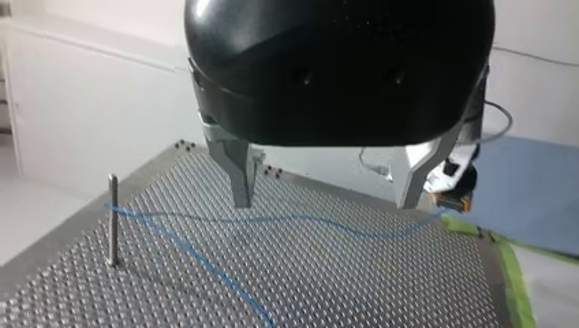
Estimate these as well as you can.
Give the depth of the point at (x=359, y=233) relative to the camera. A rough figure will do.
883 millimeters
In terms of distance from the camera, does the point at (x=64, y=84) exceed the upright post at pixel (x=112, y=219)?
yes
Quick one: depth of the point at (x=53, y=211)? A rough figure will do.
1796 millimeters
